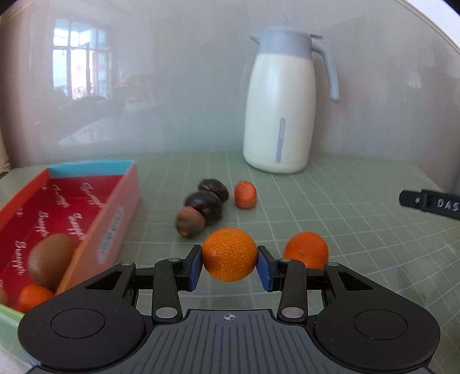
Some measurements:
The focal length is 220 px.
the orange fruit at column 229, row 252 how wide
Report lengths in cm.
3.4
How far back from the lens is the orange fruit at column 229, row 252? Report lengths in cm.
12.0
